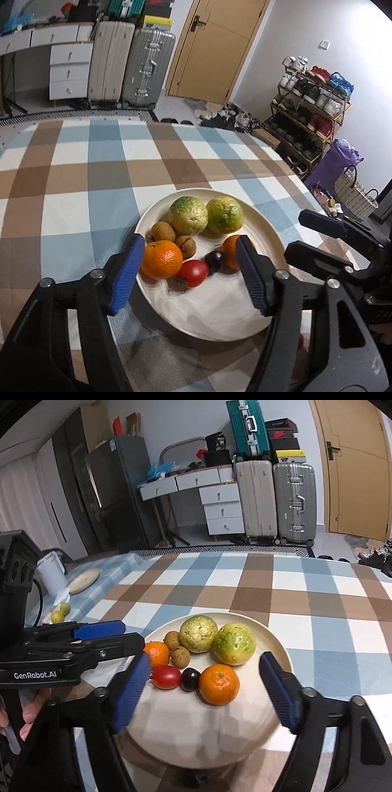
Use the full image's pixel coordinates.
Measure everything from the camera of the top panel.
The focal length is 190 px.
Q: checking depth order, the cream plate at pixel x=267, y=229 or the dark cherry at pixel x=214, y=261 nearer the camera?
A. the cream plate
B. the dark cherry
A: B
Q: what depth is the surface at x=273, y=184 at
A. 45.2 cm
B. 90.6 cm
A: A
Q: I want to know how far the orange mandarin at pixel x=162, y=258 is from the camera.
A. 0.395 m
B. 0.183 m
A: B
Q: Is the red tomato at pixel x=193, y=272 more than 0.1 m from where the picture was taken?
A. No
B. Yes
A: B
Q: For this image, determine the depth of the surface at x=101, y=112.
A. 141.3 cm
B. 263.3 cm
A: A
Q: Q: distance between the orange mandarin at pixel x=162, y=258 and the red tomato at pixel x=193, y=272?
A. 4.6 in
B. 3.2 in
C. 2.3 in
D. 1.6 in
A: D
